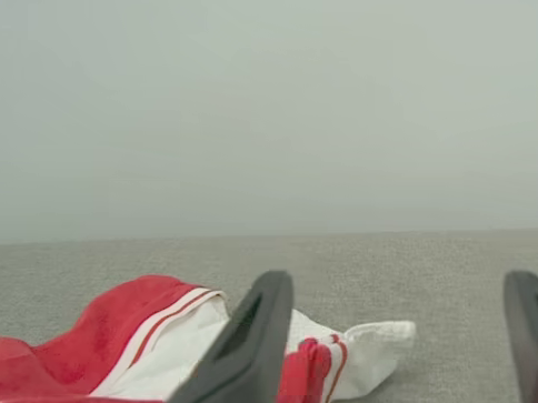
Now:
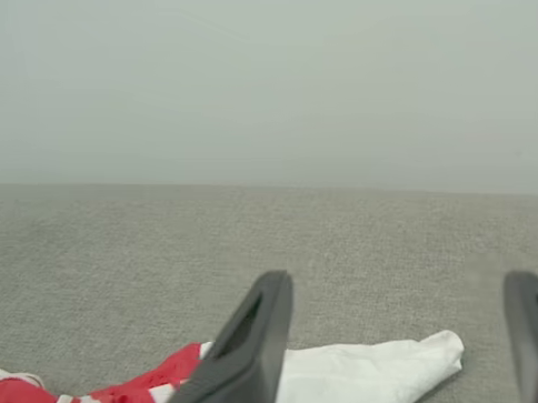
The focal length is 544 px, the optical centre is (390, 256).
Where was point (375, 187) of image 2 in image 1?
[269, 230]
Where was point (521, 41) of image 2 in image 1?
[398, 82]
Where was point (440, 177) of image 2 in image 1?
[334, 217]
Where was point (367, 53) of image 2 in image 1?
[248, 99]
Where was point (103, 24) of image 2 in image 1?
out of view
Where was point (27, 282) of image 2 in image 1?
out of view
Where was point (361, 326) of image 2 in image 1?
hidden
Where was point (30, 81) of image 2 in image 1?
out of view
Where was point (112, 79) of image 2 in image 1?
out of view
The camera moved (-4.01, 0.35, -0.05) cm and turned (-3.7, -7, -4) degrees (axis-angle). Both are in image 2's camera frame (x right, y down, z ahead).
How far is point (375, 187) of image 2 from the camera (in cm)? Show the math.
Same point in image 1: (269, 230)
Lens distortion: small
Corrected for the turn = (269, 230) rotated by (3.7, 7, 4) degrees = (340, 189)
Shift in x = 340 - 375 = -35 px
Pixels from centre = 340 - 390 = -50 px
Depth = (focal length · move right - pixels from centre · move ahead) / shift = (544 · (-4.01) - (-50) · (-0.05)) / (-35) = (-2181.44 - 2.5) / (-35) = -2183.94 / (-35) = 62.4 cm
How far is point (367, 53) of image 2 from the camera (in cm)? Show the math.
Same point in image 1: (248, 99)
Lens distortion: small
Corrected for the turn = (248, 99) rotated by (3.7, 7, 4) degrees = (327, 57)
Shift in x = 327 - 367 = -40 px
Pixels from centre = 327 - 390 = -63 px
Depth = (focal length · move right - pixels from centre · move ahead) / shift = (544 · (-4.01) - (-63) · (-0.05)) / (-40) = (-2181.44 - 3.15) / (-40) = -2184.59 / (-40) = 54.6 cm
